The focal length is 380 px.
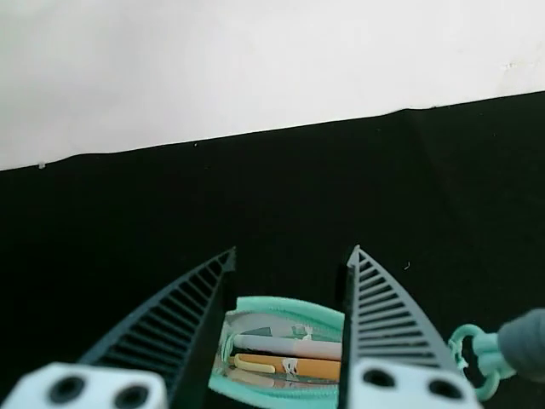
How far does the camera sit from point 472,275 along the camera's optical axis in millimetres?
387

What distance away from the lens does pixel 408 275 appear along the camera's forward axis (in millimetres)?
389

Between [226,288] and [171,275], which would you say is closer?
[226,288]

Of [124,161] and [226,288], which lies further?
[124,161]

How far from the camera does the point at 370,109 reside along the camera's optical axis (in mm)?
553

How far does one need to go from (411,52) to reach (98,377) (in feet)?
1.668

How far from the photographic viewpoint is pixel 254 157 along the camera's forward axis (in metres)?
0.485

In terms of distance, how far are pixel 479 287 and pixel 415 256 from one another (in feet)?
0.212

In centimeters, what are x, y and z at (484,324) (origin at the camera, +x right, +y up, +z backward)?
(19.8, -11.3, -36.1)

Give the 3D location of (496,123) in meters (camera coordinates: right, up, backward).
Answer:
(0.283, 0.100, -0.488)

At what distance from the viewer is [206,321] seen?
4.10 inches

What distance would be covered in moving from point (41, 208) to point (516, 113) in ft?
1.976

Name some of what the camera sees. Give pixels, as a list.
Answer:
- white wall (255, 68)
- white pen (285, 344)
- orange pen (302, 368)

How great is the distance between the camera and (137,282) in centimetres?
40.2

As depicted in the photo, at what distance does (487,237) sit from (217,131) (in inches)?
13.72

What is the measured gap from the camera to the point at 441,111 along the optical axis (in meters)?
0.506

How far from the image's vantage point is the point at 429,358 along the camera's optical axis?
83 mm
